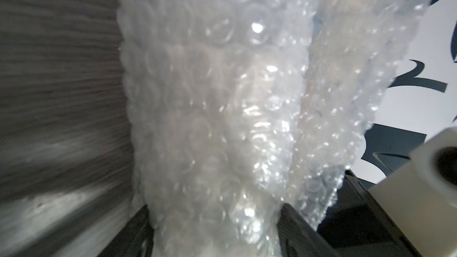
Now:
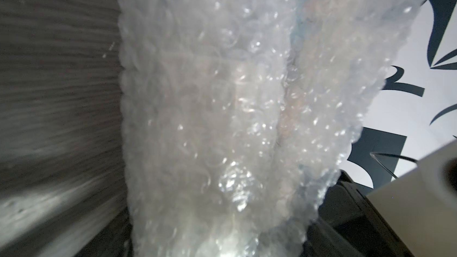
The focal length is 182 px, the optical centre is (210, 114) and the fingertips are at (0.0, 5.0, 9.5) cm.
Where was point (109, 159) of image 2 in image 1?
[125, 154]
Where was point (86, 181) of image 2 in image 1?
[103, 176]
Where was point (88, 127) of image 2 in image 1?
[104, 122]
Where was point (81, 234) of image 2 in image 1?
[103, 232]
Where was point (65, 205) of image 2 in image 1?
[83, 200]
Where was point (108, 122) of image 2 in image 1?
[124, 117]
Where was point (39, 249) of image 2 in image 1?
[62, 246]
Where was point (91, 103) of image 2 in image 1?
[106, 97]
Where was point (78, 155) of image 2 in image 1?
[95, 150]
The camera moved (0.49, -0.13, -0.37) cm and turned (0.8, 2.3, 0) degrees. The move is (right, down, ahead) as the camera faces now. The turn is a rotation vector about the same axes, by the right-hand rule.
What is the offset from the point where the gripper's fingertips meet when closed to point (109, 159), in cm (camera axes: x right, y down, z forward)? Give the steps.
Same point in image 1: (125, 154)
Lens distortion: small
Corrected for the turn = (125, 154) rotated by (-0.8, -2.3, 0) degrees = (116, 158)
Disparity in x = 116 - 109 = 7 px, too small to triangulate
Depth by eye ≈ 9.5 cm
Right of the camera ≈ -5.3 cm
Down from the camera ≈ 2.2 cm
From the fingertips = (right, down, depth) - fingertips = (-5.3, 2.2, 9.5) - (0.0, 5.0, 9.5) = (-5.3, -2.8, 0.0) cm
Between the fingers? no
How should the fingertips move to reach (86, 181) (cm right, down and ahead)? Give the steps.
Same point in image 1: (103, 176)
Lens distortion: small
Corrected for the turn = (103, 176) rotated by (-0.8, -2.3, 0) degrees = (92, 180)
Disparity in x = 92 - 86 = 6 px, too small to triangulate
Depth by eye ≈ 8.8 cm
Right of the camera = (x - centre x) × depth / focal length = (86 - 210) × 8.8 / 182 = -6.0 cm
Down from the camera = (y - centre y) × depth / focal length = (181 - 114) × 8.8 / 182 = 3.2 cm
From the fingertips = (right, down, depth) - fingertips = (-6.0, 3.2, 8.8) - (0.0, 5.0, 9.5) = (-6.0, -1.8, -0.7) cm
Between the fingers? no
